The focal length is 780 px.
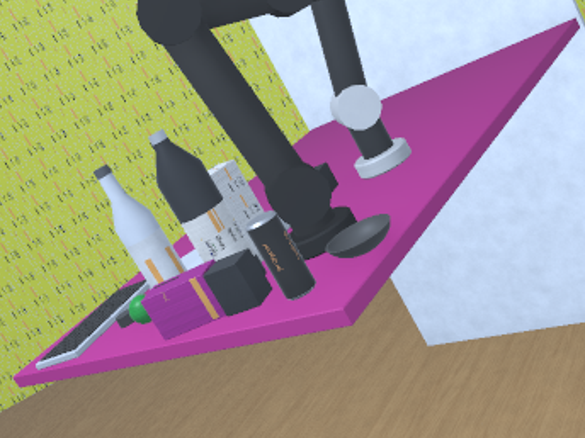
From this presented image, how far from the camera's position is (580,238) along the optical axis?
2.333m

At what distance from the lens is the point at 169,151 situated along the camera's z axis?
1.312 metres

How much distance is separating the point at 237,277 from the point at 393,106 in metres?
1.152

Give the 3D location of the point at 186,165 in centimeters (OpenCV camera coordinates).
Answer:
(-18.0, -9.0, 130.7)

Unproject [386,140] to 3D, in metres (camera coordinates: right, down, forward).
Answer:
(0.194, -0.163, 1.606)

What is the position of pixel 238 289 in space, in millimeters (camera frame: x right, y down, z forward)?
(-86, 113, 1238)

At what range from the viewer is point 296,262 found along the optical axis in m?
1.165

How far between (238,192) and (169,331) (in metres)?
0.297

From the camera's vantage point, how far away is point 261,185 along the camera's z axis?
2176 mm

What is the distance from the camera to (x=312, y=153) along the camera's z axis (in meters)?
2.220

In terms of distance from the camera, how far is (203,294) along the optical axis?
4.188 ft

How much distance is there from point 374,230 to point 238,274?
231 mm

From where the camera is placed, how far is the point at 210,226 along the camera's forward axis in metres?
1.323

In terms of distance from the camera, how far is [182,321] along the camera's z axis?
130.5cm

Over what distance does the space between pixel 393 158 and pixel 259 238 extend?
526 millimetres

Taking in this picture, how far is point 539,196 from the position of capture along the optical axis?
2331 millimetres
